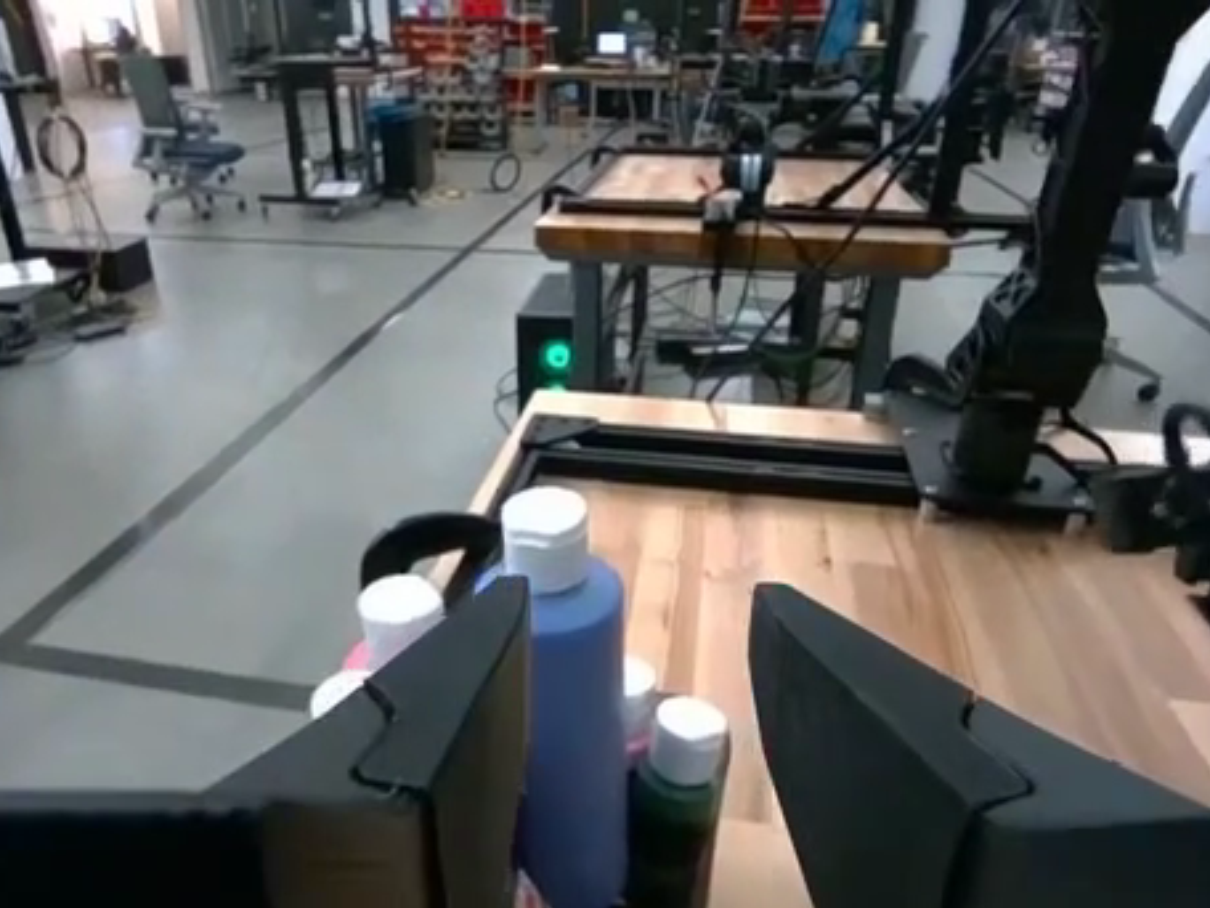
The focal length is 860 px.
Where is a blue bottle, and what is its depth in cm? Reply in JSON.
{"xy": [574, 765], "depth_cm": 29.5}
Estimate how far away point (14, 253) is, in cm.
384.6
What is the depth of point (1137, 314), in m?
3.660
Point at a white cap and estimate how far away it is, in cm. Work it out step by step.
Position in the image: (545, 513)
Endpoints: (543, 487), (543, 593)
Size in the image = 593 - 487 = 106 px
Actual size ≈ 3.5 cm
Depth = focal length · actual size / size in the image = 860 · 3.5 / 106 = 28.4 cm
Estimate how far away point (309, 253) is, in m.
4.832
